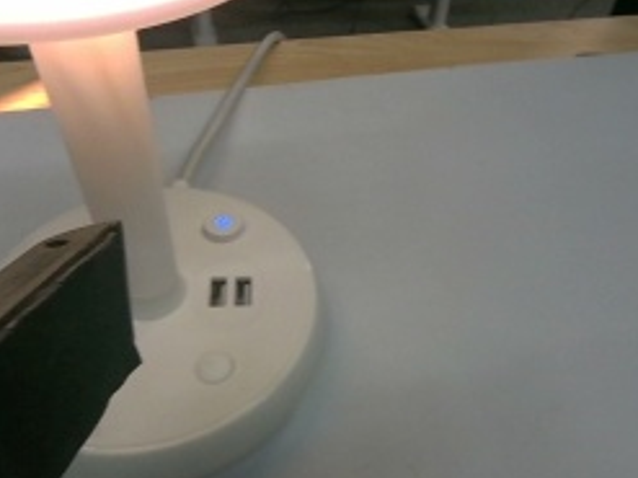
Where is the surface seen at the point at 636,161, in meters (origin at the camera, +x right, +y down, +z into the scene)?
(0.183, -0.045, 0.314)

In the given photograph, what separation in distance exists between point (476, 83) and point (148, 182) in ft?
0.898

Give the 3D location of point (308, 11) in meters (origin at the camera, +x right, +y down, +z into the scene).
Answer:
(-0.030, -0.678, 1.654)

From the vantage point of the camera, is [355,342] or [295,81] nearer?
[355,342]

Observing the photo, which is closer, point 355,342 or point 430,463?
point 430,463

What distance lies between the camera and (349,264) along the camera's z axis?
0.818ft

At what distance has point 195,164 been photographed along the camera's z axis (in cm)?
28.7

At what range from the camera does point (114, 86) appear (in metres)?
0.131

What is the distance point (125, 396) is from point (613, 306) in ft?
0.653

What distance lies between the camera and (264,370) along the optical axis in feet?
0.585

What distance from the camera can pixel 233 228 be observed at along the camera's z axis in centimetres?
21.8

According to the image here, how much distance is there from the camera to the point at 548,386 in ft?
0.692

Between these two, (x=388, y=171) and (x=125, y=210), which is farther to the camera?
(x=388, y=171)

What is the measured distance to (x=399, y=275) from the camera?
0.809 feet

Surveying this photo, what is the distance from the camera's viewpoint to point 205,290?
0.651 feet

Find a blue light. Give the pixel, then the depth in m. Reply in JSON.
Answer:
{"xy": [223, 226], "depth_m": 0.219}

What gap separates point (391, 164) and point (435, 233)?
0.181ft

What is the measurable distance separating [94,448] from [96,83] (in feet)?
0.327
